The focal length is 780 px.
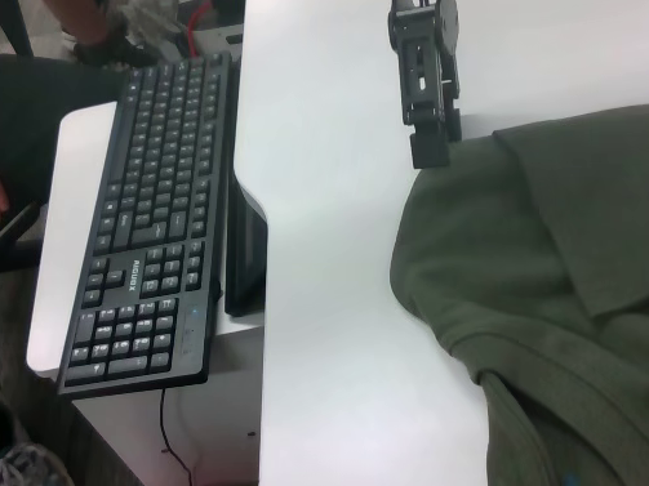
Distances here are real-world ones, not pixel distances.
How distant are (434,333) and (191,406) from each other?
1.400ft

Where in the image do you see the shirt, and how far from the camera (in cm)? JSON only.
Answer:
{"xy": [574, 311], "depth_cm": 37.1}

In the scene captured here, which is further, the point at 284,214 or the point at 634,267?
the point at 284,214

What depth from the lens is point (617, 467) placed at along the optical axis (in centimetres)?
31.7

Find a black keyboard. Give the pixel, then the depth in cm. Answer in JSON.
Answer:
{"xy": [145, 222], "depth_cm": 74.3}

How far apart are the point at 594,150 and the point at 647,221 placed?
0.051 metres

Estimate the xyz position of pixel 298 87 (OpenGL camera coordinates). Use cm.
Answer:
(-1.8, 10.7, -54.0)

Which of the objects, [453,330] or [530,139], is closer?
[453,330]

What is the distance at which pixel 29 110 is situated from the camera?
1.022 m

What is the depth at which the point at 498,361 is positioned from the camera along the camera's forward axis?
0.340 meters

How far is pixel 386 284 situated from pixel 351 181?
0.083 metres

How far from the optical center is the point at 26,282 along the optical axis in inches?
58.60

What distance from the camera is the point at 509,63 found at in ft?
1.674

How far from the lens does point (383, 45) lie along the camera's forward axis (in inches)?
21.63

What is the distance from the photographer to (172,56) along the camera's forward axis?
1769mm

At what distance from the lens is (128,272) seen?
70.3 cm

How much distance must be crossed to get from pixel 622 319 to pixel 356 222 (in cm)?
15.3

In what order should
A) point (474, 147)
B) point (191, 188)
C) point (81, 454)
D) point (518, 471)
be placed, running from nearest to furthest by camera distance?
point (518, 471) < point (474, 147) < point (191, 188) < point (81, 454)

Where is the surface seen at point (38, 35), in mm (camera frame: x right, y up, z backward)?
(-739, 536, -2025)
